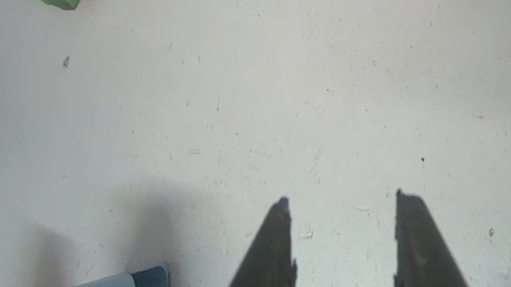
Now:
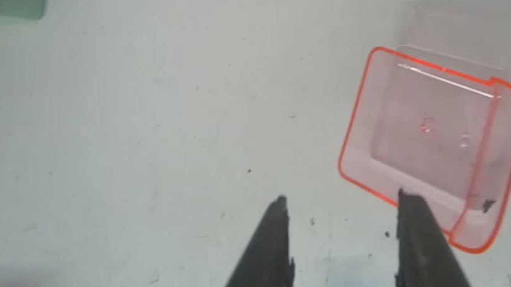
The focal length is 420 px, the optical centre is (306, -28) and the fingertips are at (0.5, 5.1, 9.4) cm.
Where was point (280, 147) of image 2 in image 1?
[462, 145]
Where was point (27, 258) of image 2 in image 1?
[189, 178]
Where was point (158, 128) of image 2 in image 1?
[327, 92]
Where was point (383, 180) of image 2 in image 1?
out of view
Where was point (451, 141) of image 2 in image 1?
out of view
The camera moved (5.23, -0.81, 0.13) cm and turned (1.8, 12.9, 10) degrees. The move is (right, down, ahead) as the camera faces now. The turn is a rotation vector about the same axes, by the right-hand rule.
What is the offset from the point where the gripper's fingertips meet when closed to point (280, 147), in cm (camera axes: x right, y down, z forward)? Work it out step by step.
Same point in image 1: (462, 145)
Lens distortion: small
With the camera's turn undone = (462, 145) rotated by (-1.8, -12.9, -10) degrees = (390, 129)
Parallax in x = 390 - 280 = 110 px
Pixels from centre = 390 - 306 = 84 px
Depth = (focal length * move right - pixels from centre * move ahead) / parallax = (420 * 5.23 - 84 * 0.13) / 110 = (2196.6 - 10.92) / 110 = 2185.68 / 110 = 19.9 cm
Right of the camera ~ -1.2 cm
Down from the camera ~ 7.8 cm
Offset = (right, down, depth) - fingertips = (-1.2, 7.8, 19.9) - (0.5, 5.1, 9.4) = (-1.7, 2.7, 10.5) cm
Between the fingers? no
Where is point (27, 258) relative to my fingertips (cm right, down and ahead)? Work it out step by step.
Same point in image 1: (189, 178)
Lens distortion: small
With the camera's turn undone = (189, 178) rotated by (-1.8, -12.9, -10) degrees = (120, 241)
Parallax in x = 120 - 27 = 93 px
Pixels from centre = 120 - 306 = -186 px
Depth = (focal length * move right - pixels from centre * move ahead) / parallax = (420 * 5.23 - (-186) * 0.13) / 93 = (2196.6 - (-24.18)) / 93 = 2220.78 / 93 = 23.9 cm
Right of the camera ~ -16.0 cm
Down from the camera ~ 15.3 cm
Offset = (right, down, depth) - fingertips = (-16.0, 15.3, 23.9) - (0.5, 5.1, 9.4) = (-16.5, 10.2, 14.5) cm
Between the fingers? no
